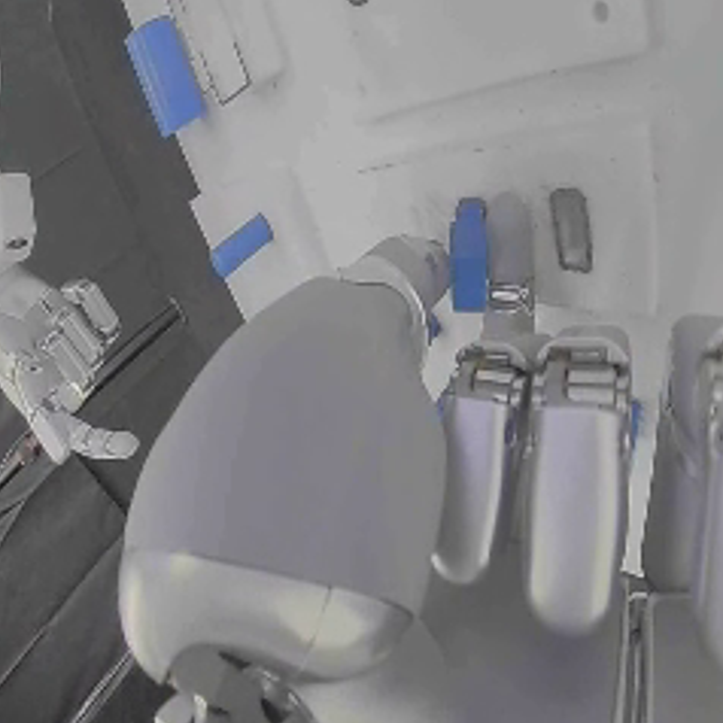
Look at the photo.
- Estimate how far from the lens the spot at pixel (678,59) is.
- 7.2 centimeters.
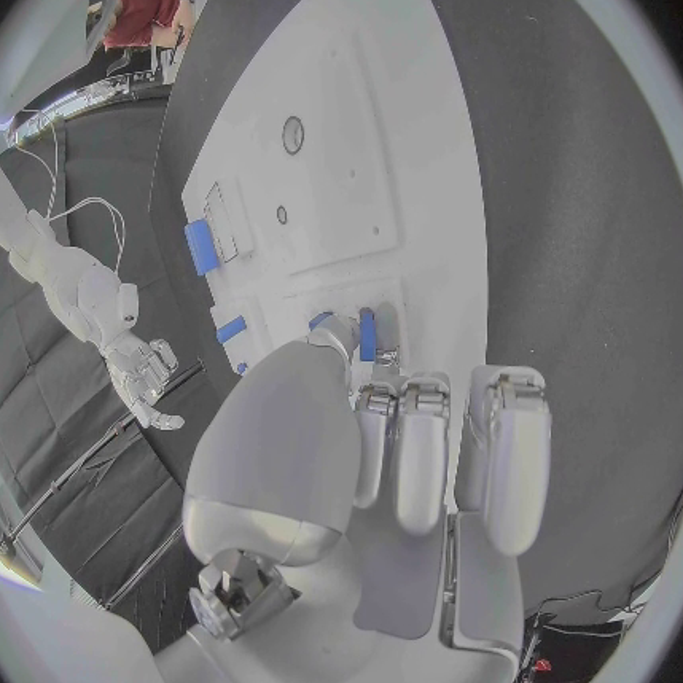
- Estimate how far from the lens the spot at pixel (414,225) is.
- 11.5 centimeters.
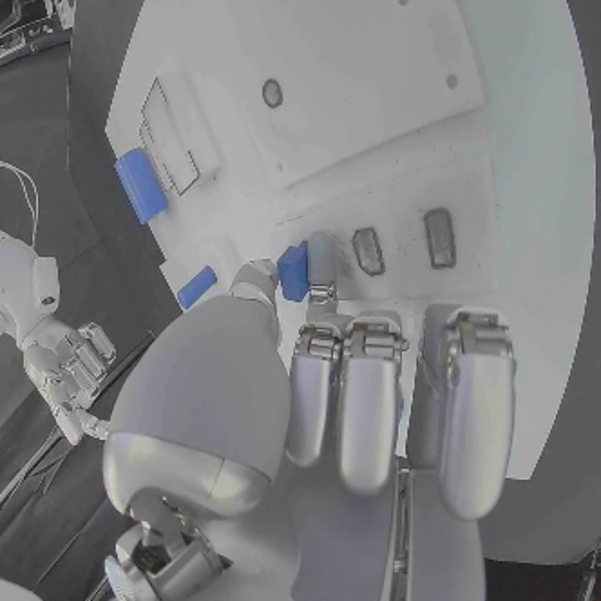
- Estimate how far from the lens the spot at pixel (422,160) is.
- 9.8 centimeters.
